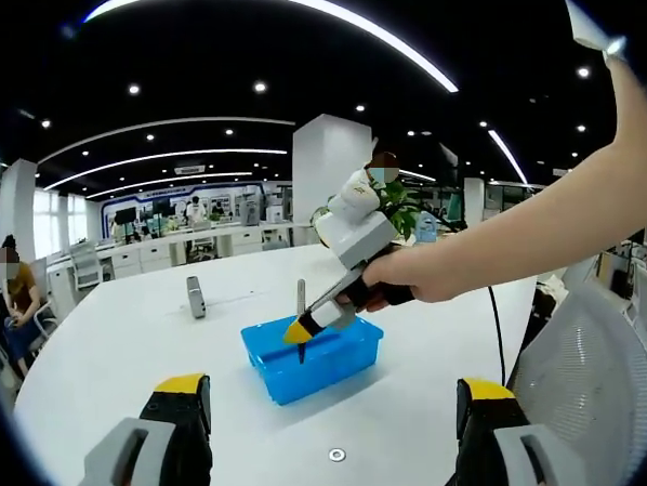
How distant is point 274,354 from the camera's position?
30.3 centimetres

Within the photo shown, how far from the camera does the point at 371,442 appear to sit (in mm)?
155

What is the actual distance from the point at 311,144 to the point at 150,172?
4.362 meters

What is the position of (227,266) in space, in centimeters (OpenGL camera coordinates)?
(-39.6, -9.1, -88.1)

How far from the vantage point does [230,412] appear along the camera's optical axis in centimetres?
19.3

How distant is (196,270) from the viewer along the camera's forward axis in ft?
2.764

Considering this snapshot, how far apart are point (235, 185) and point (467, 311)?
5.506 metres

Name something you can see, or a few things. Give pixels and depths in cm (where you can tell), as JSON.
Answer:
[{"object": "container", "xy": [334, 367], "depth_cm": 24.3}, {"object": "washer", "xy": [334, 455], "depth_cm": 14.3}, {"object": "table", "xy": [130, 335]}]

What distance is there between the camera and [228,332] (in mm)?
378

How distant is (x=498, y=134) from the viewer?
2648 millimetres

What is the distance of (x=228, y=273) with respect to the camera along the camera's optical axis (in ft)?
2.585

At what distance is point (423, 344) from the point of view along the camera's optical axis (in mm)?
320

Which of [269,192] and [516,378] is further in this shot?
[269,192]

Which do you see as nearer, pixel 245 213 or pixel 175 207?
pixel 245 213

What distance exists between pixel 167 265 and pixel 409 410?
105.32 inches

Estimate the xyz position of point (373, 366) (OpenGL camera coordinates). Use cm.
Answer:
(7.0, -17.2, -28.1)

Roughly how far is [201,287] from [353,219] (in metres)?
0.604

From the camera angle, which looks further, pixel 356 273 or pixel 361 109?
pixel 361 109
